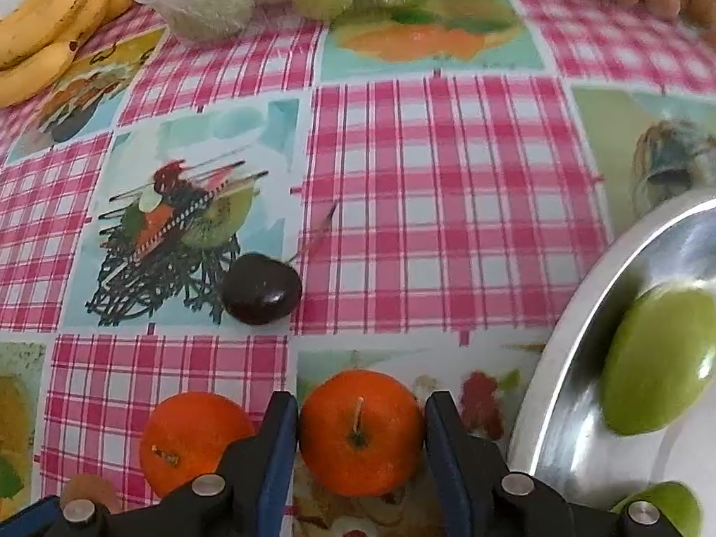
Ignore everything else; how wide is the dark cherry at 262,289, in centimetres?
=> around 3 cm
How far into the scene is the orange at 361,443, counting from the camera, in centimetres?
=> around 11 cm
